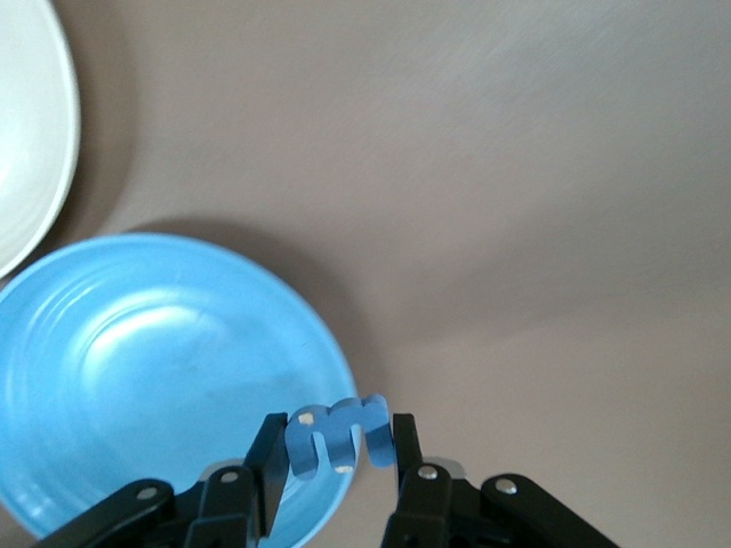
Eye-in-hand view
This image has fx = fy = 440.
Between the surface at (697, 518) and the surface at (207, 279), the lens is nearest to the surface at (207, 279).
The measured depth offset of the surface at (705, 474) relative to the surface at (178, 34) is 5.8 cm.
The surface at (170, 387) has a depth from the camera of 24.5 cm.
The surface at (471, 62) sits 20.8 cm from the camera.
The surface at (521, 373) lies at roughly 24.7 cm from the camera.
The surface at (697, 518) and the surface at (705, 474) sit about 3.2 cm from each other.
